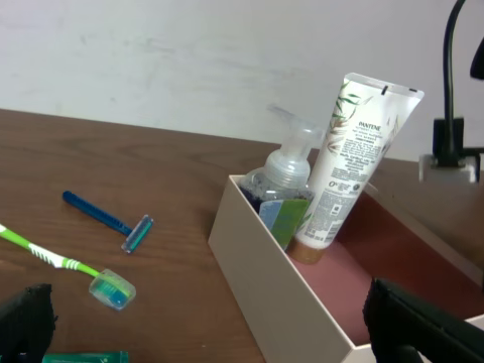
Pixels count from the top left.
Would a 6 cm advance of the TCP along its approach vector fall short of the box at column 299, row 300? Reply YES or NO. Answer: YES
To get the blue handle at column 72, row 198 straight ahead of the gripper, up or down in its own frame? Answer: down
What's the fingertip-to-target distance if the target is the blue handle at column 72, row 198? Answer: 32.4 cm
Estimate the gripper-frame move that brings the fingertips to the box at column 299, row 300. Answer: 6.9 cm to the right / 10.4 cm down / 10.0 cm forward
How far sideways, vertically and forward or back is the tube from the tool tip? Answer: 15.8 cm to the right / 0.6 cm up / 22.8 cm forward
